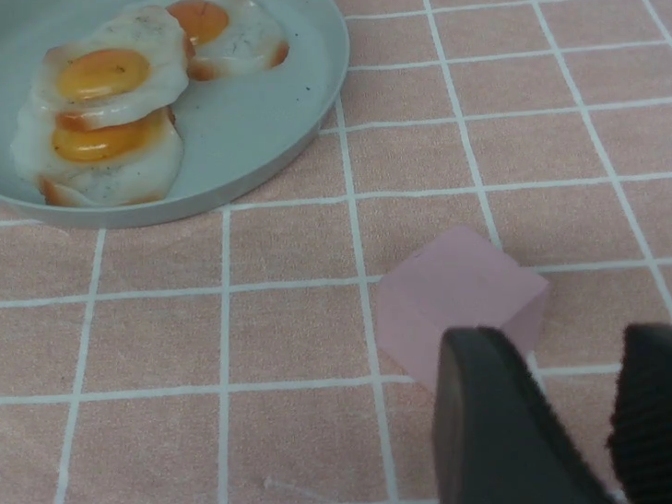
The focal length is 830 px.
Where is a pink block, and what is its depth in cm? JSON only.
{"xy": [460, 286], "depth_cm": 23.5}
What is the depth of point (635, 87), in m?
0.34
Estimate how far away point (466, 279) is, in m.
0.24
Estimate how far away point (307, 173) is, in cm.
32.8
